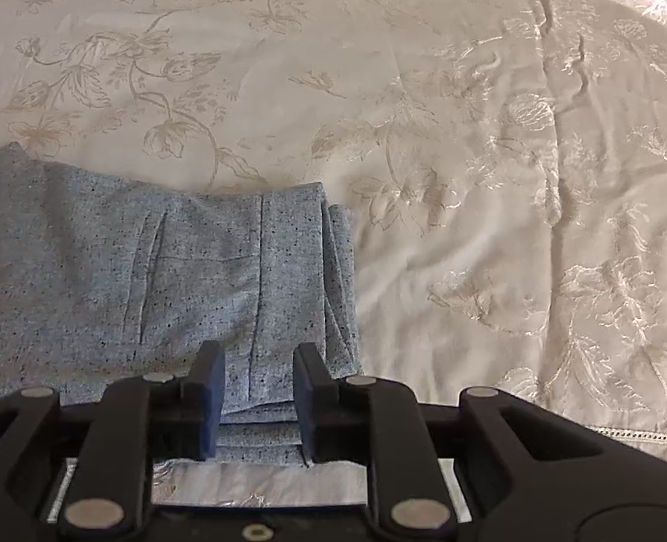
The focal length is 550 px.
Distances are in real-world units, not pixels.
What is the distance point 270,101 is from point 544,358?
1.034ft

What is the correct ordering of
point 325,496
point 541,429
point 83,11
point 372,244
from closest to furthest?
point 541,429, point 325,496, point 372,244, point 83,11

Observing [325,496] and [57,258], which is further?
[57,258]

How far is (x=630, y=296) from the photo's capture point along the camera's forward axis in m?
0.372

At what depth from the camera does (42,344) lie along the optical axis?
0.296 m

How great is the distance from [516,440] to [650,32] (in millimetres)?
723

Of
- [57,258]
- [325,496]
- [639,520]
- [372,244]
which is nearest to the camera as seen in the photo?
[639,520]

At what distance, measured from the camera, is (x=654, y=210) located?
16.42 inches

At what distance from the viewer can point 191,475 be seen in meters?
0.281

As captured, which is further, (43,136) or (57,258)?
(43,136)

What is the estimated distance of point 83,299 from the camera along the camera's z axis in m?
0.311

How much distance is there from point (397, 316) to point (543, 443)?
0.925 ft

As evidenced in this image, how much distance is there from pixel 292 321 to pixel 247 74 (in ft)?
0.986

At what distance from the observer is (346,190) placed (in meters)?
0.421

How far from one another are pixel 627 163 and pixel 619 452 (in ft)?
1.488

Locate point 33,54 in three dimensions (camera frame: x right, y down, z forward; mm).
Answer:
(-333, -241, 522)

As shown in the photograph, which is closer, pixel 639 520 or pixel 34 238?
pixel 639 520

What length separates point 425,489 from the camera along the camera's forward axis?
66mm

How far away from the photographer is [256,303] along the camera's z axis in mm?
304

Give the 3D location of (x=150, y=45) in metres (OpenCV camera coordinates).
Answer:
(-0.191, -0.239, 0.531)

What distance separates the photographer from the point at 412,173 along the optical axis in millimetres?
430

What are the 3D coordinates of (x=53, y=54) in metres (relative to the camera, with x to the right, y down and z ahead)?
(-0.305, -0.238, 0.521)

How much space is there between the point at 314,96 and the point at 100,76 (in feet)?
0.732
